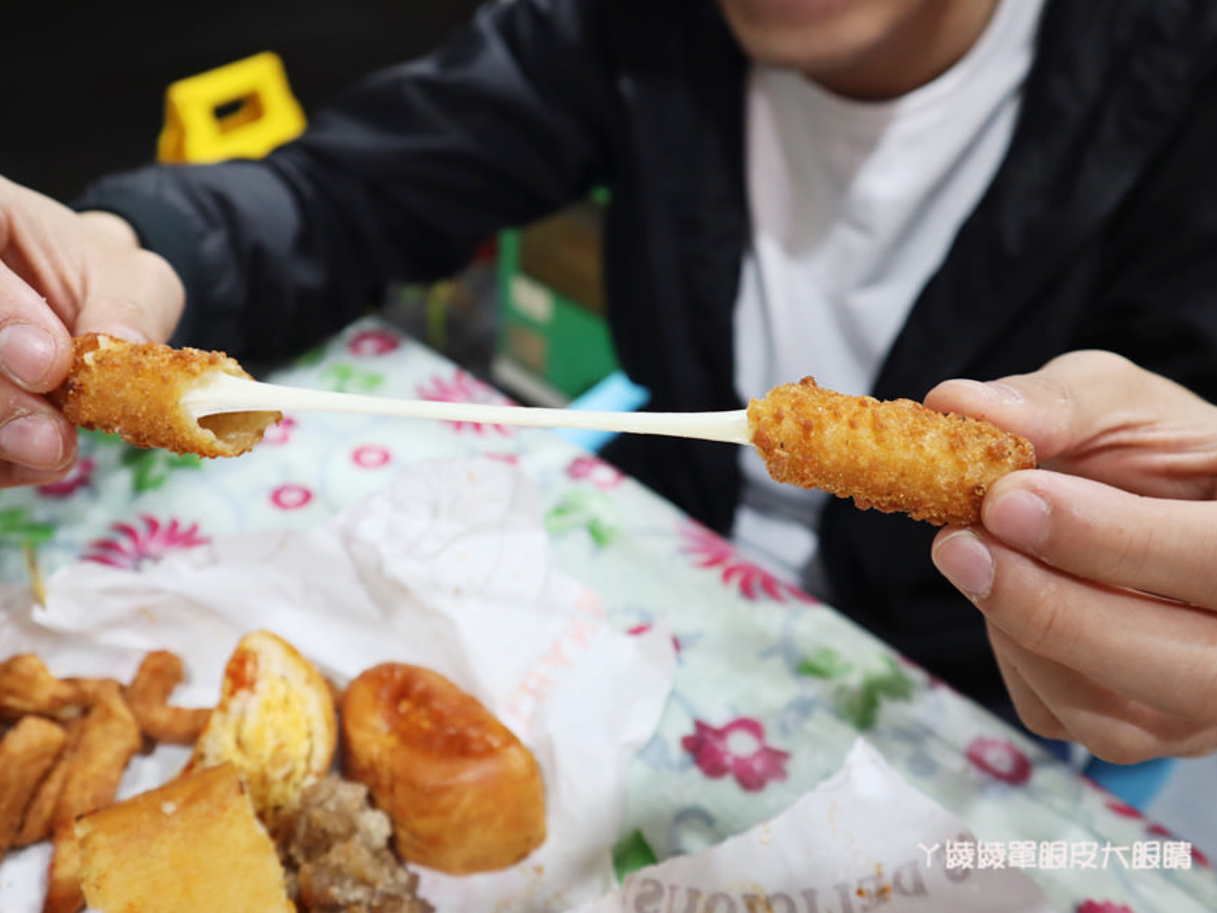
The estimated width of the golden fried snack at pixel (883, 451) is 2.2 cm.
